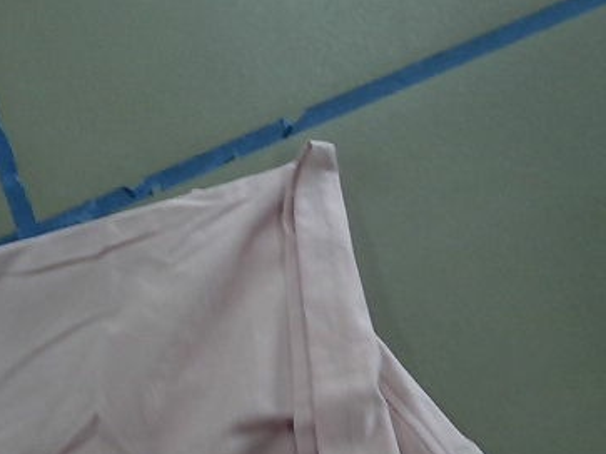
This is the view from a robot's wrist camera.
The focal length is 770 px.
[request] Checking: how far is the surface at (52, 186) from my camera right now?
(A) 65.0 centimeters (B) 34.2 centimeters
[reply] (B)
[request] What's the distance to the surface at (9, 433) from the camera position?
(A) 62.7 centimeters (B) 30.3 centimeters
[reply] (B)
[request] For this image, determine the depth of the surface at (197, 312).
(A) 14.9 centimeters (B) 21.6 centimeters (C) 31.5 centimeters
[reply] (C)
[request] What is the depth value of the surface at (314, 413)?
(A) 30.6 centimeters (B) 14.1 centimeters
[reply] (A)
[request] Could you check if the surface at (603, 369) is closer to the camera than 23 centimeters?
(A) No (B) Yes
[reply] (A)
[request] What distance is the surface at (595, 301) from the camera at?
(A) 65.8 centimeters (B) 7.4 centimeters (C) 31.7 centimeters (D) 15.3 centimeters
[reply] (C)
